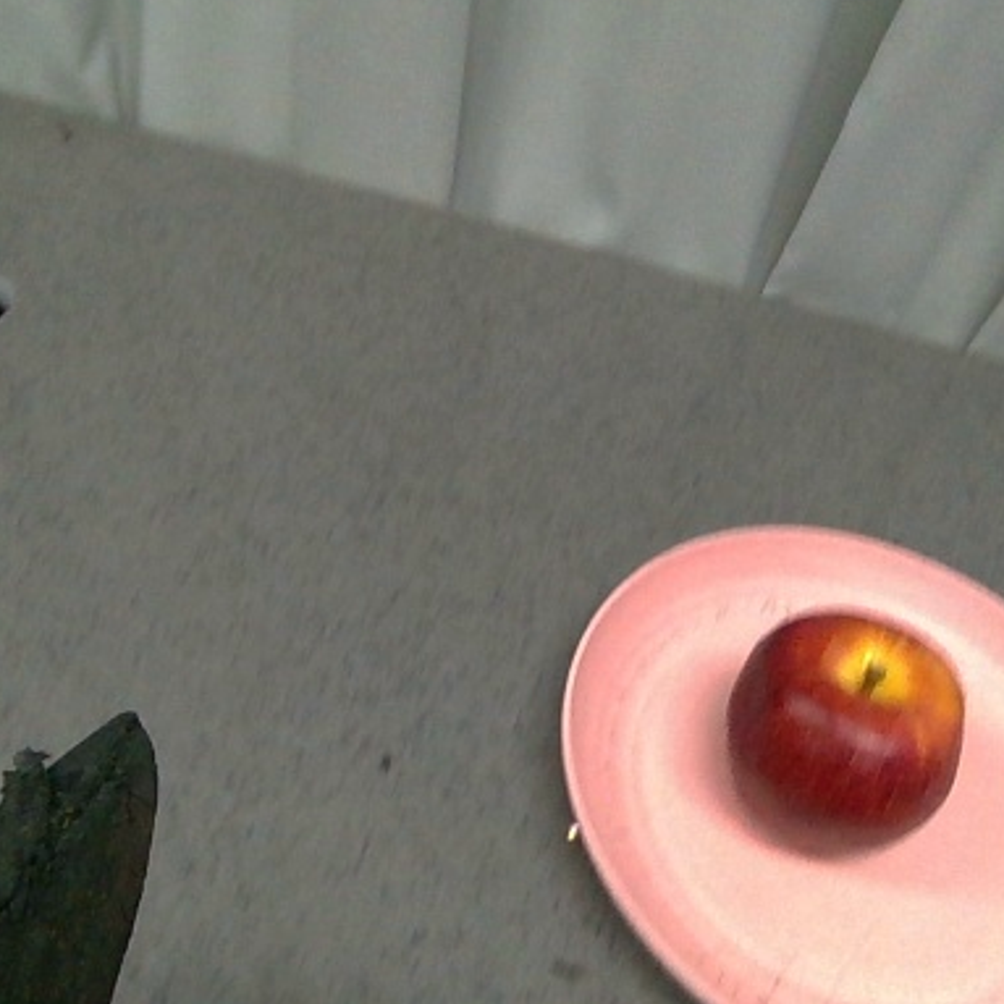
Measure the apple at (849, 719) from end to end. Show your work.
Physical size ~ 7.2 cm
Endpoints: (733, 694), (961, 744)
Size in pixels = sqrt((961 - 733)**2 + (744 - 694)**2) = 233 px
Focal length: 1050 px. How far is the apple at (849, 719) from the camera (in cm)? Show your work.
Depth = focal length * physical size / size in pixels = 1050 * 7.2 / 233 = 32.4 cm
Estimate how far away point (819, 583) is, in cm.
44.6
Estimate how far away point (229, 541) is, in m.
0.441
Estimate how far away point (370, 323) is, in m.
0.561
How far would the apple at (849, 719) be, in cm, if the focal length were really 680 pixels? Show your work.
Depth = focal length * physical size / size in pixels = 680 * 7.2 / 233 = 21.0 cm
